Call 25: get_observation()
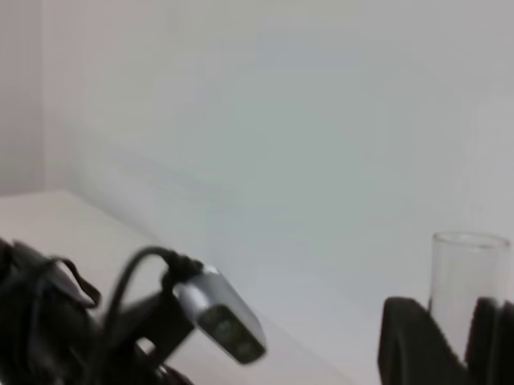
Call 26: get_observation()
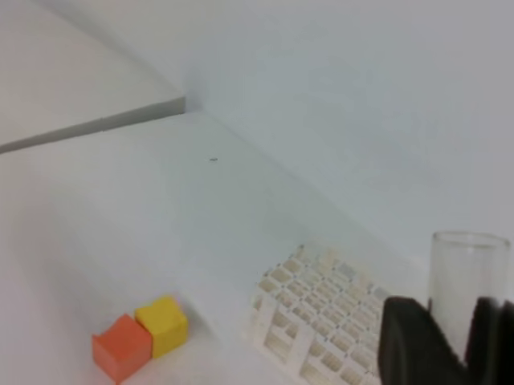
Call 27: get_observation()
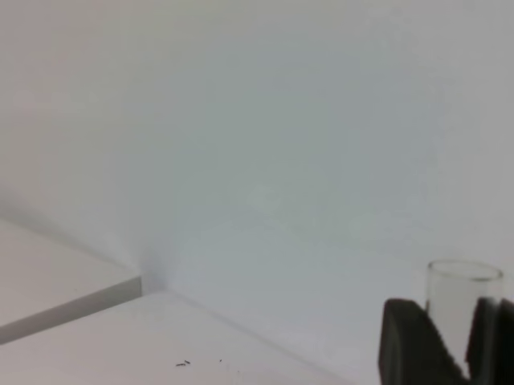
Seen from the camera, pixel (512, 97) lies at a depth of 291 mm.
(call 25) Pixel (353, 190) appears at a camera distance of 588 mm.
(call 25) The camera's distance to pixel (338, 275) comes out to 627 mm.
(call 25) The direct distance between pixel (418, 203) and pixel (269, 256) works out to 285 mm.
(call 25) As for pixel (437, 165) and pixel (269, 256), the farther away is pixel (269, 256).
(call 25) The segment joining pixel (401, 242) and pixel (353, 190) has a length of 98 mm.
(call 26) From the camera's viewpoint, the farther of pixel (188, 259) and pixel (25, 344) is pixel (188, 259).
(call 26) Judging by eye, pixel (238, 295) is 493 mm from the camera.
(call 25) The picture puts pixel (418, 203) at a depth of 532 mm.
